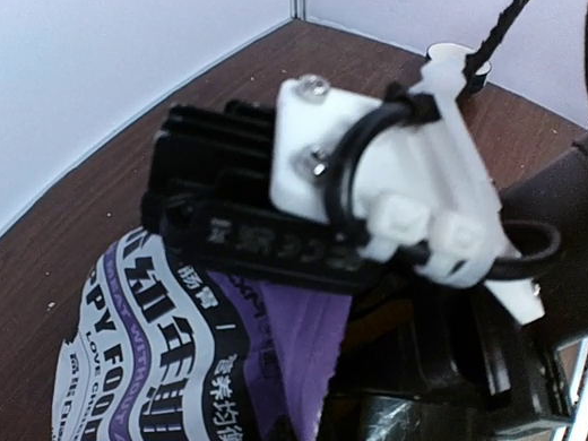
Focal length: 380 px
The estimated depth of point column 553, row 169 from the camera is 9.6 centimeters.
The estimated depth of point column 580, row 96 from the camera is 56.8 centimeters.
The estimated depth of point column 32, row 79 from the camera is 42.0 centimeters.
The estimated depth of point column 173, row 383 from the camera is 13.1 centimeters.
The estimated depth of point column 558, row 135 from the camera is 54.0 centimeters.
The estimated depth of point column 416, row 331 from the camera is 10.0 centimeters.
The range from the camera to point column 536, row 40 is 56.1 centimeters.
From point column 536, row 40 to point column 173, row 383 it is 77.4 centimeters.
